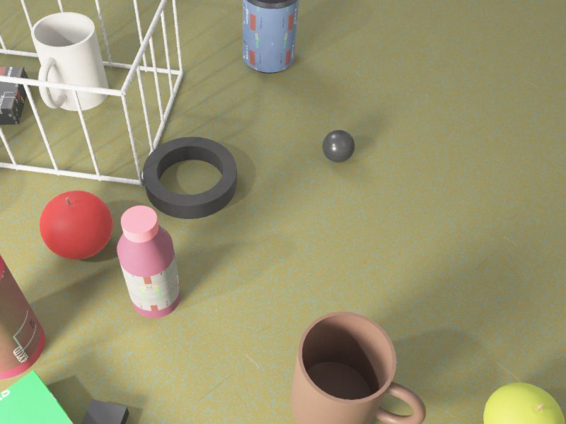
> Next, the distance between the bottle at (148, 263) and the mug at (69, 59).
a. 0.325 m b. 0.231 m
a. 0.325 m
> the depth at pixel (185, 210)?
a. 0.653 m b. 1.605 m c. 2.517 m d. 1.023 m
a. 0.653 m
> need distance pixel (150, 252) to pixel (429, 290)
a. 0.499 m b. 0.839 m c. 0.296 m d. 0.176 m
c. 0.296 m
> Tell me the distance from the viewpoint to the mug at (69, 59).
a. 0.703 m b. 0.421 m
a. 0.703 m
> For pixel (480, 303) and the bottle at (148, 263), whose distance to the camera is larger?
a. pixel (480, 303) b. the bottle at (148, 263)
a. pixel (480, 303)
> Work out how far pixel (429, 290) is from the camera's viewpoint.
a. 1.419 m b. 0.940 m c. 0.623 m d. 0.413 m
c. 0.623 m
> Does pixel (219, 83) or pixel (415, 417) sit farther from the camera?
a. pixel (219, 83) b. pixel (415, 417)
a. pixel (219, 83)
